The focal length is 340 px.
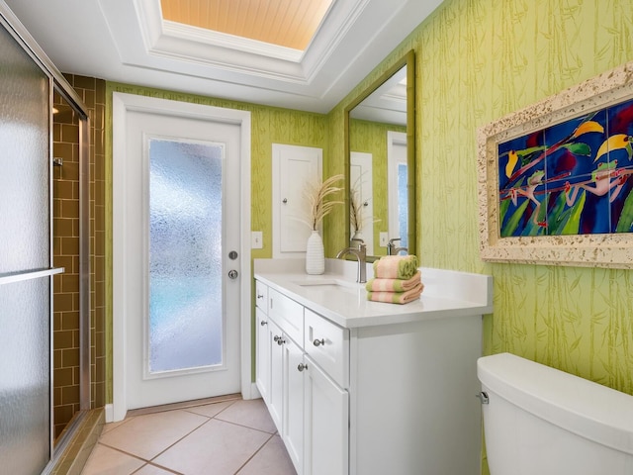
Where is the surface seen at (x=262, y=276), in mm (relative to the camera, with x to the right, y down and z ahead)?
(-348, 252, 2166)

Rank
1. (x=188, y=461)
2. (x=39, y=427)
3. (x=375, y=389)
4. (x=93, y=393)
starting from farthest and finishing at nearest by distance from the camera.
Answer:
(x=93, y=393) > (x=188, y=461) > (x=39, y=427) > (x=375, y=389)

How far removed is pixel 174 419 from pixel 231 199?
1463mm

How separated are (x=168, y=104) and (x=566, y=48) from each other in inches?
83.5

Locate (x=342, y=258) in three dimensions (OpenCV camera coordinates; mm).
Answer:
(181, 147, 2311)

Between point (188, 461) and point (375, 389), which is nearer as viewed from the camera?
point (375, 389)

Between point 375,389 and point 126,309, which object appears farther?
point 126,309

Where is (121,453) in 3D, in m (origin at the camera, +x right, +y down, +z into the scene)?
(-1.03, 1.14, 1.76)

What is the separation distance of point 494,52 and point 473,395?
1.22 meters

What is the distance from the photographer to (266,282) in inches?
78.8

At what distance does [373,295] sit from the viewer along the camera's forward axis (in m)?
1.33

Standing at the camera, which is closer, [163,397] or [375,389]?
[375,389]

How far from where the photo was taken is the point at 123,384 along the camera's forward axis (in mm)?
2109

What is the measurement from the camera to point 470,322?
47.7 inches

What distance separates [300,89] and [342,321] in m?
1.71

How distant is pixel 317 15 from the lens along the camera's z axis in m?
1.86

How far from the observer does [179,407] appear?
222 centimetres

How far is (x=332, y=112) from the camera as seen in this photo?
2531 mm

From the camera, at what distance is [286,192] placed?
2471 mm

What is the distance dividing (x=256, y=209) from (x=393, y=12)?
143 cm

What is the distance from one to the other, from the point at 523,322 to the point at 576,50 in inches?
32.2

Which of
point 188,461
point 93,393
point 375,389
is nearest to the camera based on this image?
point 375,389

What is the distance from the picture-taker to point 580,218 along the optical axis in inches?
36.1
